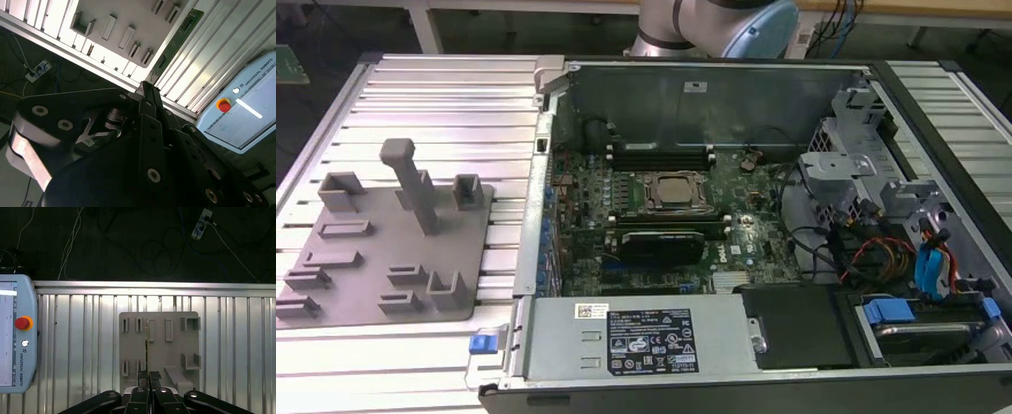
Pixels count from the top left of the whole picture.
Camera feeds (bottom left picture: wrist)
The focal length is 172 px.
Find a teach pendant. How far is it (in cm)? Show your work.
Location: (12, 336)
Edges: (18, 274), (18, 393)
Apparent size = 393 − 274 = 119 px
True size ≈ 29.4 cm
Depth = focal length × true size / apparent size = 172 × 29.4 / 119 = 42.5 cm
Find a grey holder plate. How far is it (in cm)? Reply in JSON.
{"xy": [173, 345], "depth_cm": 44.5}
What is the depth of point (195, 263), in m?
1.30
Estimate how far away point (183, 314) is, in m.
0.45
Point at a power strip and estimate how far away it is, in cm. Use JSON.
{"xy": [200, 224], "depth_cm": 128.3}
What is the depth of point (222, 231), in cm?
130.7
